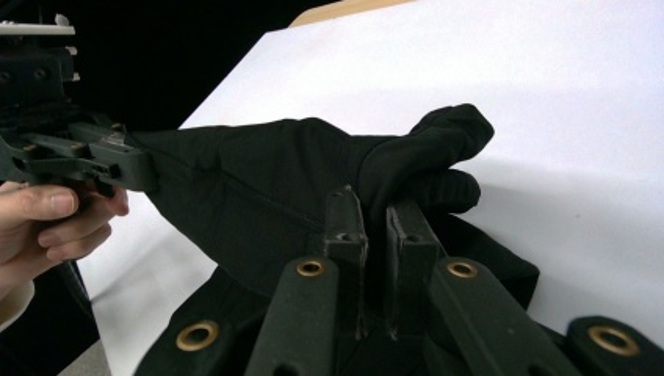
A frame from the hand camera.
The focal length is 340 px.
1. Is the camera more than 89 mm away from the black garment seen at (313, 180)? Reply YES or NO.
YES
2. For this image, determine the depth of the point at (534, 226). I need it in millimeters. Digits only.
175
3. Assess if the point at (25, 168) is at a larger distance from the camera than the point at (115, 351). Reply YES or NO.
NO
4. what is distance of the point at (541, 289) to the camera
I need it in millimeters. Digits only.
157
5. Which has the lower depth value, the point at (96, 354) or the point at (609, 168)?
point at (609, 168)
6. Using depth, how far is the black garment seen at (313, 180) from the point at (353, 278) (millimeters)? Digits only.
81
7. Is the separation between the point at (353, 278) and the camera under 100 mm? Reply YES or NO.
YES
